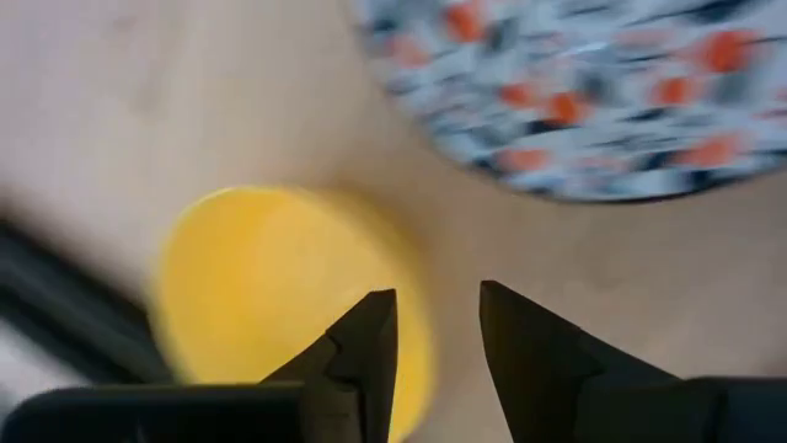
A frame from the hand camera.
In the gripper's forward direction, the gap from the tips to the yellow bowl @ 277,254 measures 9.3 centimetres.
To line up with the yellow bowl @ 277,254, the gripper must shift left.
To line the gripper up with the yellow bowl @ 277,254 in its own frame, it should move 7.3 centimetres to the left and 2.9 centimetres down.
